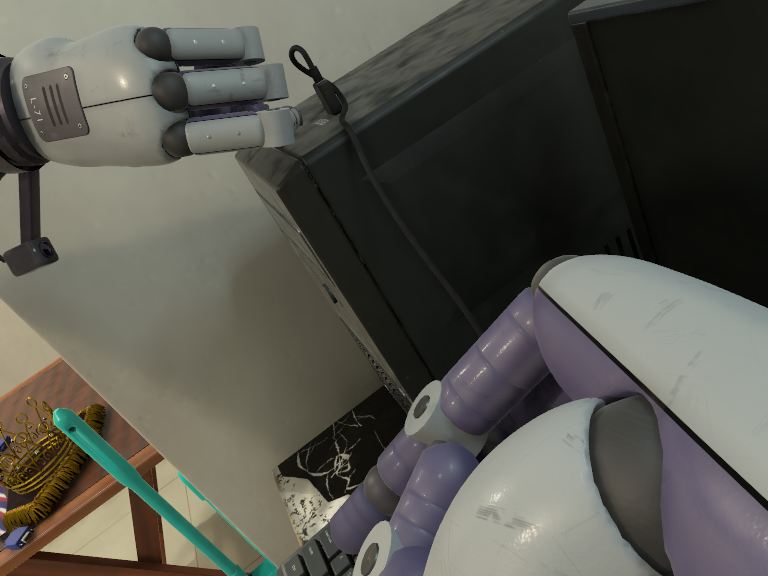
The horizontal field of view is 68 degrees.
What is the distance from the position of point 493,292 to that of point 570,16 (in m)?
0.177

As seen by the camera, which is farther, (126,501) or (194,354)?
(126,501)

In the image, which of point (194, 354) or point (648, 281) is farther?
point (194, 354)

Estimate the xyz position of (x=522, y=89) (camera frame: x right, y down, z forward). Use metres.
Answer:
(0.086, -0.123, 0.353)

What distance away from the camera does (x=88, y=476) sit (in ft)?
3.249

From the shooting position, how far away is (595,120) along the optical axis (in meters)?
0.380

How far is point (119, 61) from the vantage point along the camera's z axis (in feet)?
0.904

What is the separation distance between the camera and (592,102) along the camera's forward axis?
0.375 m

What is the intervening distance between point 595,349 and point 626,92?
25.2 cm

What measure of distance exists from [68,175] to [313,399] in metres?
0.357

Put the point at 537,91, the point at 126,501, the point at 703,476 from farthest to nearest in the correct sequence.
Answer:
the point at 126,501
the point at 537,91
the point at 703,476

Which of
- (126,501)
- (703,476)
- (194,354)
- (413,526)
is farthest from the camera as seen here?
(126,501)

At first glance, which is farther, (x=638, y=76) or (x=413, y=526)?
(x=638, y=76)

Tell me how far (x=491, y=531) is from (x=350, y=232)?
0.274 metres

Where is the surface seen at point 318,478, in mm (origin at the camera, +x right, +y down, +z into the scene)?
(-68, 199, 596)

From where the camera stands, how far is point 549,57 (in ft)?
1.165

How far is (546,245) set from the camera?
0.399 meters

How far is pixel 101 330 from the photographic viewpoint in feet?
1.873

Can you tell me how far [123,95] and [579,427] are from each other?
0.277 m

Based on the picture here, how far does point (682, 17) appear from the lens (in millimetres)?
248

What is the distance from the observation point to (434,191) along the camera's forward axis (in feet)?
1.156

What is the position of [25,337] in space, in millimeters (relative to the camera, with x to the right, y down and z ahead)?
(-1243, 172, 1979)

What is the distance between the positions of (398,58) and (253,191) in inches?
9.18
